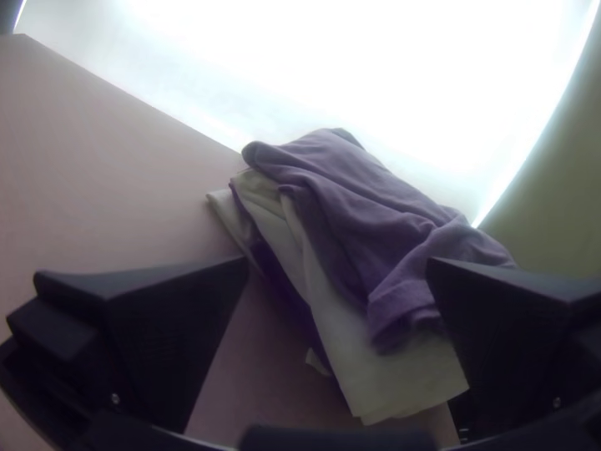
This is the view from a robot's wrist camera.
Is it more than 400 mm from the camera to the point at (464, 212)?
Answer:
Yes
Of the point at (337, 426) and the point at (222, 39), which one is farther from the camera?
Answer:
The point at (222, 39)
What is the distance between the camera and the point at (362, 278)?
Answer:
202 mm
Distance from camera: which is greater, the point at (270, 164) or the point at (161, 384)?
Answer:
The point at (270, 164)
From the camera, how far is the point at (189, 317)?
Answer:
73 mm
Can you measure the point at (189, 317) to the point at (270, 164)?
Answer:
219 mm
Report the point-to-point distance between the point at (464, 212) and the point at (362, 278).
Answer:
662 mm
